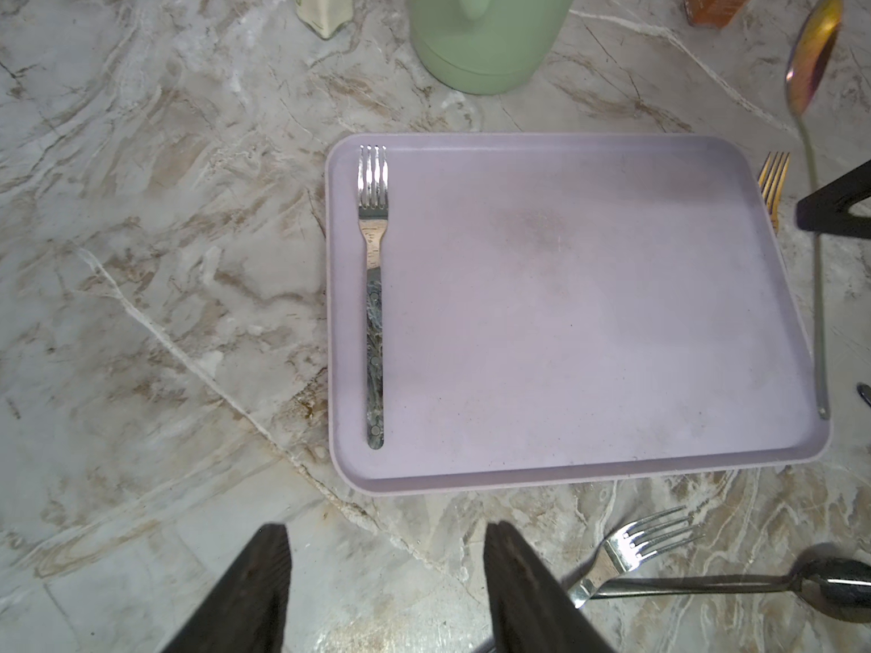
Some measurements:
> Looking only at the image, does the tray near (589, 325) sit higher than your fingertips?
Yes.
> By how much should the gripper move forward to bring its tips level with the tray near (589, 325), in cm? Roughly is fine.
Around 21cm to go.
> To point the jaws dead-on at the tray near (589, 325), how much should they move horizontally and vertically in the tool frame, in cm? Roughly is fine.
You'd move 16cm to the right and 5cm down.
